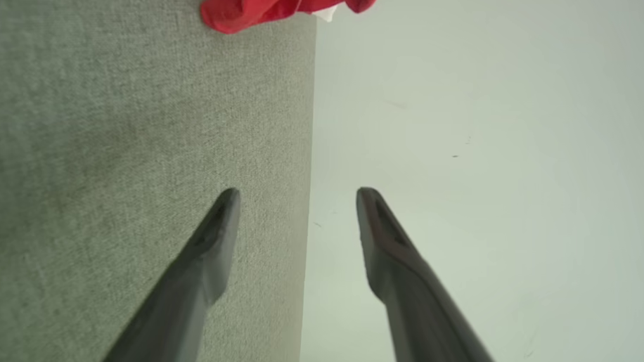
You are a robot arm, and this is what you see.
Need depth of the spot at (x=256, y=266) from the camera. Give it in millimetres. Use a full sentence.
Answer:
As far as I can tell, the spot at (x=256, y=266) is 244 mm from the camera.
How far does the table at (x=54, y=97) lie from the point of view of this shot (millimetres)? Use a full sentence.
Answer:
From the viewpoint of this photo, the table at (x=54, y=97) is 80 mm away.
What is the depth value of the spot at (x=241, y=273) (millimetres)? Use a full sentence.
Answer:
From the lens, the spot at (x=241, y=273) is about 217 mm away.
